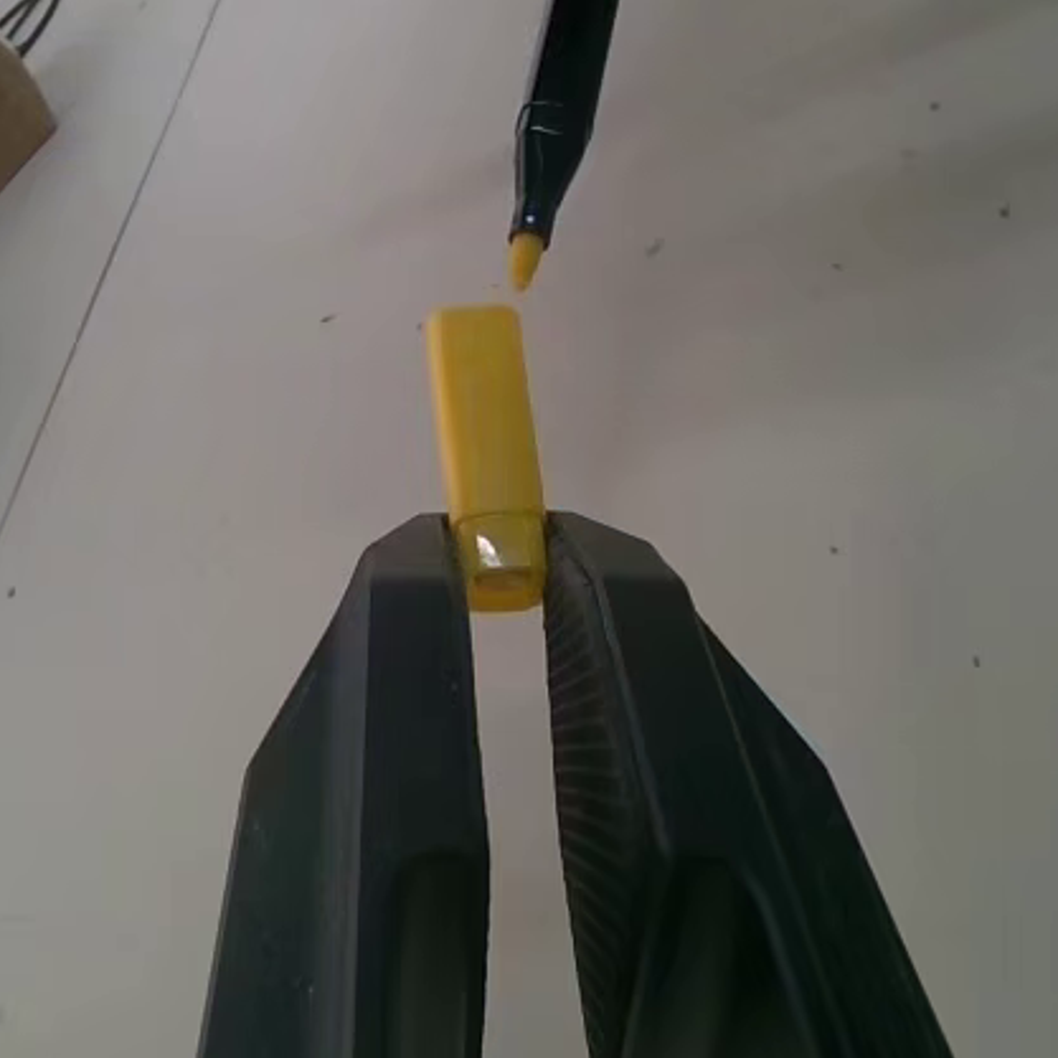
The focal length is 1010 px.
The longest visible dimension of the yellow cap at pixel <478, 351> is 3.3 centimeters.
